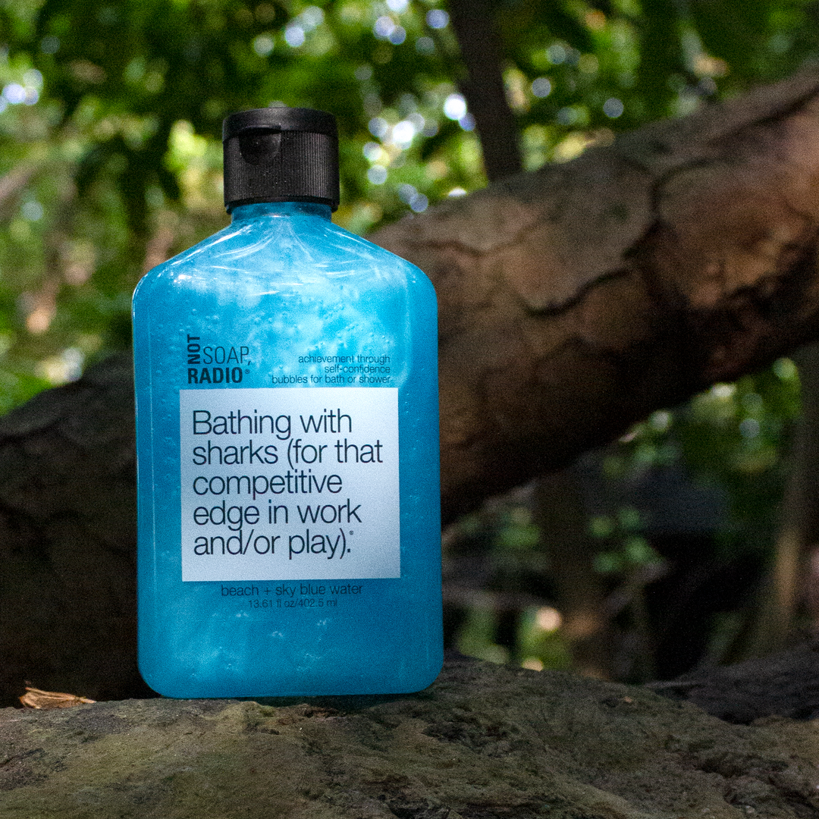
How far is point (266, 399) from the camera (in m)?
0.64
